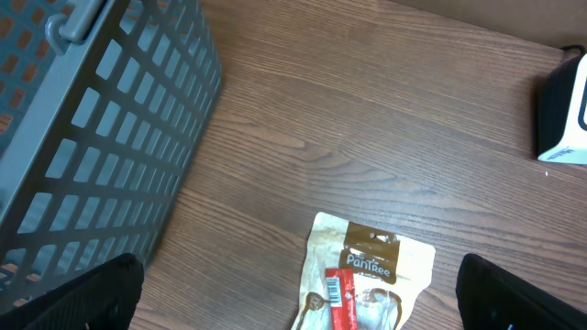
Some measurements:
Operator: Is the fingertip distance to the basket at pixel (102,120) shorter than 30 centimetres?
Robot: Yes
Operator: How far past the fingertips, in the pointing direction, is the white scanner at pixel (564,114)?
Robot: About 10.3 inches, forward only.
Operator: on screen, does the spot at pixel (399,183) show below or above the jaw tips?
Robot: In the picture, the spot at pixel (399,183) is above the jaw tips.
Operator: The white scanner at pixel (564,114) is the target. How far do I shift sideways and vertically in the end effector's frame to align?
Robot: Move the gripper 12.2 inches to the right and 0.9 inches down.
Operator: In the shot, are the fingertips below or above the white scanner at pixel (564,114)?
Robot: In the shot, the fingertips are below the white scanner at pixel (564,114).
